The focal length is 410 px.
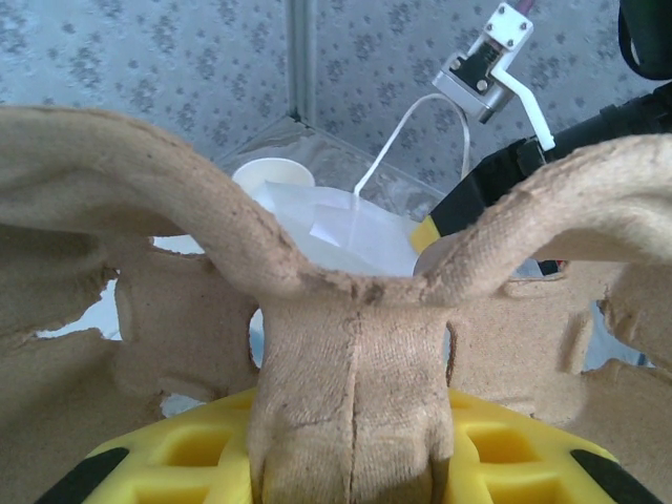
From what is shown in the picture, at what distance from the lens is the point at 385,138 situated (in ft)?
2.610

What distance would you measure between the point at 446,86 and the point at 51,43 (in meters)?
0.460

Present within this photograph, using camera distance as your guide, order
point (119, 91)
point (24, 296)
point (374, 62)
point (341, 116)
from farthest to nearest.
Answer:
point (341, 116), point (374, 62), point (119, 91), point (24, 296)

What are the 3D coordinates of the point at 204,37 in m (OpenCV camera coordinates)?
(-0.202, -0.318, 0.604)

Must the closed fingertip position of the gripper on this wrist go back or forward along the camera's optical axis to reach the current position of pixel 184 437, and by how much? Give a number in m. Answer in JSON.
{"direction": "back", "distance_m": 0.027}

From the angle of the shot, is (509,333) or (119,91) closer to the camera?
(509,333)

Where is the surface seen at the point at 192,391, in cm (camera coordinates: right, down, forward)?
(-3.5, 3.3, 9.8)

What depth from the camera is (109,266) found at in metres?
0.095

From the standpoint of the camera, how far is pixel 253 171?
0.453 metres

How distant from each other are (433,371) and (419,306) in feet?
0.037

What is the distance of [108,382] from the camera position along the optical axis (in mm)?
99

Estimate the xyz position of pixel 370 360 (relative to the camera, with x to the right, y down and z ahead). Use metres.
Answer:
(0.004, 0.016, 0.059)

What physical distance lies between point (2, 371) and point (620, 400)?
139 millimetres

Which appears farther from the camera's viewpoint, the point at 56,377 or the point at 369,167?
the point at 369,167

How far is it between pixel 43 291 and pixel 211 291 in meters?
0.038

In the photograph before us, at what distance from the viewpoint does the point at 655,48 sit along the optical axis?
0.180 m

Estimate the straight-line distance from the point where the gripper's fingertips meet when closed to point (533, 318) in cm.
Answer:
4.8

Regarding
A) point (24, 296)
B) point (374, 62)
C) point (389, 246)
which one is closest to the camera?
point (24, 296)

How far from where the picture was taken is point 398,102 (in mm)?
726

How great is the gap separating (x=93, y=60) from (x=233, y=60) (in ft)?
0.759

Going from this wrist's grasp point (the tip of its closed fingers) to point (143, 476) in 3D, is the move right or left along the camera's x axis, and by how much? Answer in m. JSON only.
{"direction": "left", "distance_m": 0.029}

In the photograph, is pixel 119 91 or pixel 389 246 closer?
pixel 389 246

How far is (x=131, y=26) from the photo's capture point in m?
0.511

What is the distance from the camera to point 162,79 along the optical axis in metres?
0.583

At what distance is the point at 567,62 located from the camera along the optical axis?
0.524 metres

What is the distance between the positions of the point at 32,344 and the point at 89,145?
0.063 metres

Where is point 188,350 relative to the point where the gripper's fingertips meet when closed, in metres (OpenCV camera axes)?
(-0.037, -0.012, 0.003)
